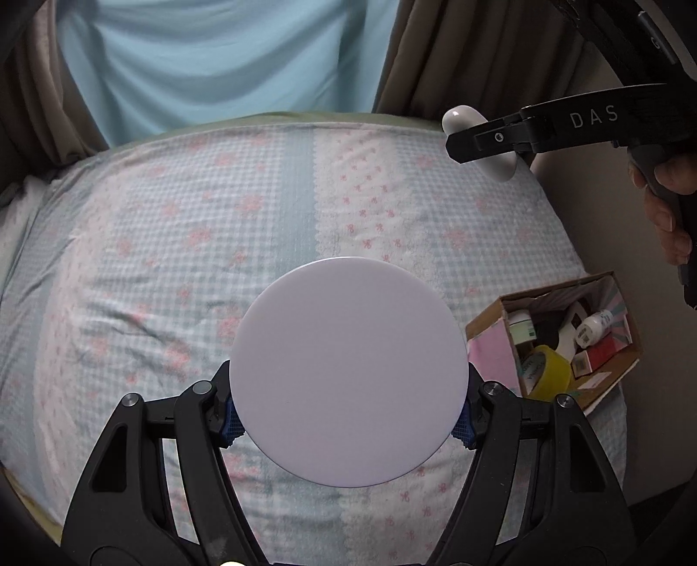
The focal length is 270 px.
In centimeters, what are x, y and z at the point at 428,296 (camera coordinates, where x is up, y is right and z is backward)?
(-0.9, 2.3, -7.5)

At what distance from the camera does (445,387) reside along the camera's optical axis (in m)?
0.065

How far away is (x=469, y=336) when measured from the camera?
1.115ft

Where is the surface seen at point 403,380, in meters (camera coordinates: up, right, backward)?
(-0.030, 0.014, -0.066)

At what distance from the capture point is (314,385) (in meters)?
0.065

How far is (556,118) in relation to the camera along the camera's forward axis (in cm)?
6.7

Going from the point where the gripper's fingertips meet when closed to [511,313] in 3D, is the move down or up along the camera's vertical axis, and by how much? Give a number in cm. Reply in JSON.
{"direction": "down", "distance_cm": 2.5}

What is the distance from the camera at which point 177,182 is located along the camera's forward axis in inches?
17.93

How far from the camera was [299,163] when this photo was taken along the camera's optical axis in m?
0.502

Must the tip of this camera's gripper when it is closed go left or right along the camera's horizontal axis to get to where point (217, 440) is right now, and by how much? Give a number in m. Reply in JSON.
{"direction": "left", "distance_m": 0.038}

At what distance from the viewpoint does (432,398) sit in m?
0.064

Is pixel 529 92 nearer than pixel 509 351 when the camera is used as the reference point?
No

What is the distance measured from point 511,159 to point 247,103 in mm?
911

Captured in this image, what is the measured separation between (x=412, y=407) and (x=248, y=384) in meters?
0.045

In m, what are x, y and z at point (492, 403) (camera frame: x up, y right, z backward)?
(-0.042, 0.044, -0.066)

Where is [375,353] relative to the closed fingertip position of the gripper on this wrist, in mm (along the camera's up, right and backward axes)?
(12, 7, 62)

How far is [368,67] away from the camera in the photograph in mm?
695

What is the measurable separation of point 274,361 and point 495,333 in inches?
11.28

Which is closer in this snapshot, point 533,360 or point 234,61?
point 533,360

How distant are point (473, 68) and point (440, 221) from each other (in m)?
0.531

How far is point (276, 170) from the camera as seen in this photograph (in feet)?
1.598

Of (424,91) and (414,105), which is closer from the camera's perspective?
(424,91)

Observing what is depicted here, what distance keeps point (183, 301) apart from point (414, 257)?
14.03 inches

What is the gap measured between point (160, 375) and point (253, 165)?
1.368 ft

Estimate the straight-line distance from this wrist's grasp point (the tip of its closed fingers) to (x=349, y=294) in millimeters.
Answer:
63

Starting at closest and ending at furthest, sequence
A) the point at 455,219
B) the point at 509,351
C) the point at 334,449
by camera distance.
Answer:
the point at 334,449 → the point at 509,351 → the point at 455,219

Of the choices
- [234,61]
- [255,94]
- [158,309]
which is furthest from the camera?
[255,94]
